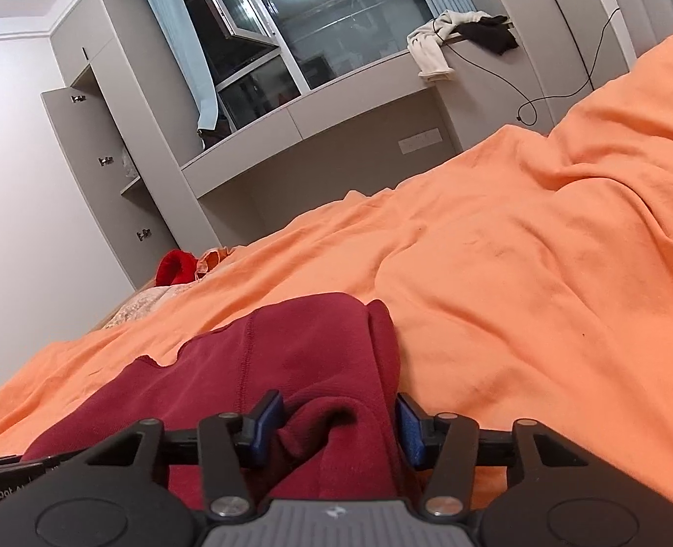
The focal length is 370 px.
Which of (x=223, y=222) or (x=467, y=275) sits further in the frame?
(x=223, y=222)

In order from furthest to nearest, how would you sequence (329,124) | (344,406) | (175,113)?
(175,113) > (329,124) > (344,406)

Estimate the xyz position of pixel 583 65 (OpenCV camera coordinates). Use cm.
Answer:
(116.0, -104.7, 123.3)

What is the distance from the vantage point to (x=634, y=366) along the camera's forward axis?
11.6 cm

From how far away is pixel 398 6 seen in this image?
6.744 feet

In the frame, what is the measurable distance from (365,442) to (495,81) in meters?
1.757

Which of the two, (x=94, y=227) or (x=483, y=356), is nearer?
(x=483, y=356)

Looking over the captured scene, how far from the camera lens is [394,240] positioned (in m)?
0.398

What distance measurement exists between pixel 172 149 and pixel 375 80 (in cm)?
118.7

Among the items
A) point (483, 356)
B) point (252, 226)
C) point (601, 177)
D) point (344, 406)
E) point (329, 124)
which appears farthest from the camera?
point (252, 226)

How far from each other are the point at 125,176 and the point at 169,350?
2.211 m

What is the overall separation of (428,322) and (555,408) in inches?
4.54

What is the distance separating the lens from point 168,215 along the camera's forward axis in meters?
2.031

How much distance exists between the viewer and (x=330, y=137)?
7.182 feet

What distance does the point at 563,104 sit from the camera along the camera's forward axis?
1.342 metres

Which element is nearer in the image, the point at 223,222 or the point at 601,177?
the point at 601,177

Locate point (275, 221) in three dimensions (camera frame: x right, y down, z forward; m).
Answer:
(-0.425, -0.364, 2.498)

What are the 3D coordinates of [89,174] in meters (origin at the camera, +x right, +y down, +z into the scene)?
(-1.564, -0.678, 1.873)

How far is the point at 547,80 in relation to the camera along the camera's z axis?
4.339 ft

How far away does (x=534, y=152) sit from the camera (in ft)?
1.167

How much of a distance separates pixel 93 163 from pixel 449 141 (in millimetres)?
2250

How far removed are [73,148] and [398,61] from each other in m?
1.972

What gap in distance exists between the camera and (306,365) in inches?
6.09
